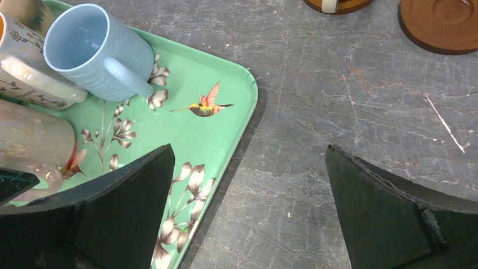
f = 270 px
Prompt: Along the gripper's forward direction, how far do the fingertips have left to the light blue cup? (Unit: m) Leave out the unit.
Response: 0.156

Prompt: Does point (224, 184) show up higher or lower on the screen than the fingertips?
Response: lower

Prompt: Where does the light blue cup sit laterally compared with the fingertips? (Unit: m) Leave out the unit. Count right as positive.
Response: -0.171

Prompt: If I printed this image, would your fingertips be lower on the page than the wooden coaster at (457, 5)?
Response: yes

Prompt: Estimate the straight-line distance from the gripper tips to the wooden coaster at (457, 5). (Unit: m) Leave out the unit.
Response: 0.316

